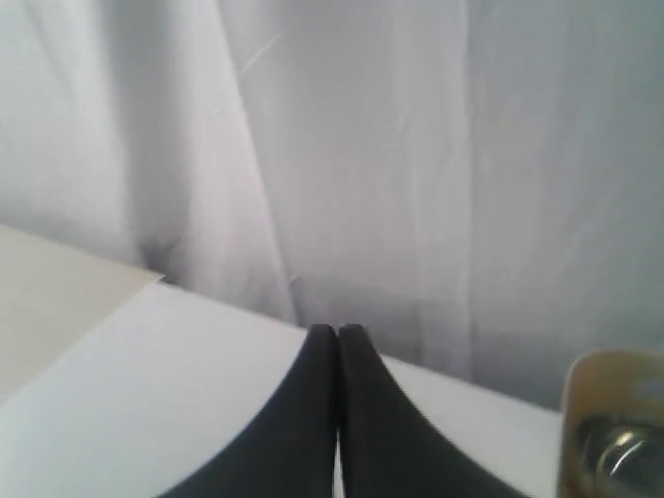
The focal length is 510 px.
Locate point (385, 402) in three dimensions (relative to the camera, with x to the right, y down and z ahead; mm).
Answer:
(9, 29, 83)

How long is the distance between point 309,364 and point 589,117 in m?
0.420

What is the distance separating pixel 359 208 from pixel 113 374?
14.18 inches

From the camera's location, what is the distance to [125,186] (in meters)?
0.780

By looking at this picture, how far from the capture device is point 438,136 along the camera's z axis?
0.506 m

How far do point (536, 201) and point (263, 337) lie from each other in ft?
1.232

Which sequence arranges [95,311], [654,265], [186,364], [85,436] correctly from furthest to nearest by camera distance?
[95,311] > [186,364] > [85,436] > [654,265]

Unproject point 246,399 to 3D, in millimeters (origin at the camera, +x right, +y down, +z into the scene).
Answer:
(-95, 199, 585)

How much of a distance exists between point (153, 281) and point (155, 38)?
0.361 meters

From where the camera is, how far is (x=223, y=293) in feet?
2.619

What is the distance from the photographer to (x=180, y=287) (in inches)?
32.35

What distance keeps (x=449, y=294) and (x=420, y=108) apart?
233 mm

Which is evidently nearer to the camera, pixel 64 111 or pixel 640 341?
pixel 640 341

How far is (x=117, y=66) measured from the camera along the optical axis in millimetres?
653

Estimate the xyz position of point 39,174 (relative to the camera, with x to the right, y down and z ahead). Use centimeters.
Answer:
(-49.2, -8.7, 87.6)

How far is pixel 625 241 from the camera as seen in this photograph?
1.565 ft

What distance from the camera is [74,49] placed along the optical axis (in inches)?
26.52

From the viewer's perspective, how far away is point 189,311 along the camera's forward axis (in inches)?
28.40

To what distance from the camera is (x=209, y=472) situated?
6.4cm

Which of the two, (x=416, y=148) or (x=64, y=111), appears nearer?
(x=416, y=148)

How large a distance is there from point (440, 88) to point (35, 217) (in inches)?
32.45

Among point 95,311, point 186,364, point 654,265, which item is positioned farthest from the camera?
point 95,311
